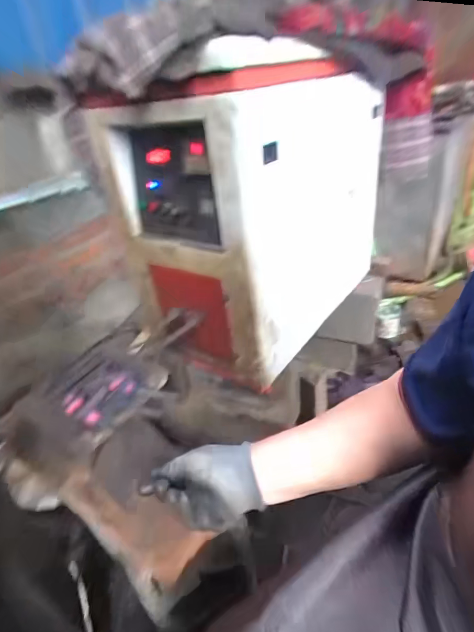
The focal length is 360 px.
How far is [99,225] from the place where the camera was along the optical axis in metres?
1.230

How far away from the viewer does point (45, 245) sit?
3.959 feet

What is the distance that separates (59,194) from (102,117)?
595 mm

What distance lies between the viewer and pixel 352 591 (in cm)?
33.7

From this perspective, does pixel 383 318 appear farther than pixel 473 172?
No

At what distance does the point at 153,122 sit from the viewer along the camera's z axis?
21.09 inches

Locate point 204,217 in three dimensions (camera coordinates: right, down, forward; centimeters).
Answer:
(-5.5, -16.6, 60.7)

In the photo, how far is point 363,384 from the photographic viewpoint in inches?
45.50

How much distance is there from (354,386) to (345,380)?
0.033m

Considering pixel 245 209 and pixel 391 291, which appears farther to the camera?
pixel 391 291

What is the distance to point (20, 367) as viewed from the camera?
1248mm

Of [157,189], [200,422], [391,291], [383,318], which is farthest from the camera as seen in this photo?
[391,291]

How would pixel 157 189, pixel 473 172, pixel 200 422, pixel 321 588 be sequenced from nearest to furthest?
1. pixel 321 588
2. pixel 157 189
3. pixel 200 422
4. pixel 473 172

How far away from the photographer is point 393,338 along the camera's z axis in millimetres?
1354

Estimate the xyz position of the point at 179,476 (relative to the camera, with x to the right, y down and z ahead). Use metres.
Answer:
(-0.065, 0.181, 0.404)

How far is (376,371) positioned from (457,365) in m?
0.995

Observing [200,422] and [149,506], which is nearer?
[149,506]

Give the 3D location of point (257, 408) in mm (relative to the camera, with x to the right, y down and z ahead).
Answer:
(42, 190, 732)

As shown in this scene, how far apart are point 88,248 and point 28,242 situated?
0.188m

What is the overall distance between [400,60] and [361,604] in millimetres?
917

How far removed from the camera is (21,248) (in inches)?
46.41

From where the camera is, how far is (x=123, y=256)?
4.521 feet

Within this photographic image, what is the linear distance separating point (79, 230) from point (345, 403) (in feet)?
3.609
